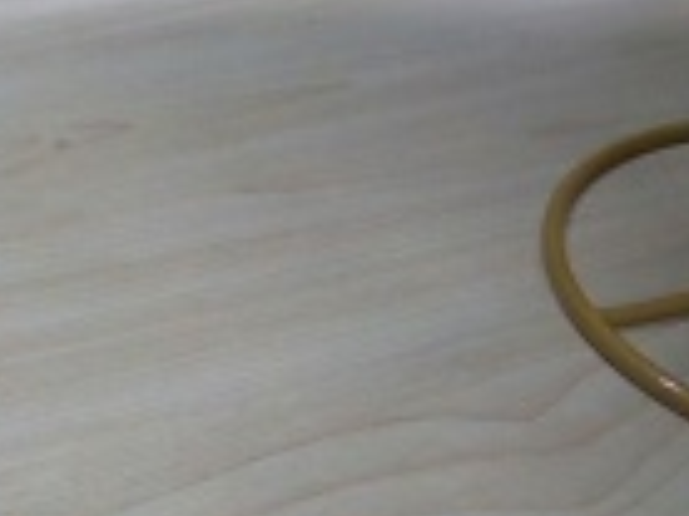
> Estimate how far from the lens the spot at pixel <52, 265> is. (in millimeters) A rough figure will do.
264 mm
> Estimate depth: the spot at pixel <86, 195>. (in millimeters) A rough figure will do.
291 mm
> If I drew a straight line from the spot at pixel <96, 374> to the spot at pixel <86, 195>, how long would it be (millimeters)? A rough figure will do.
77 mm
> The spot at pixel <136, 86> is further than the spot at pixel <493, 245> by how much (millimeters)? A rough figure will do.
79 mm
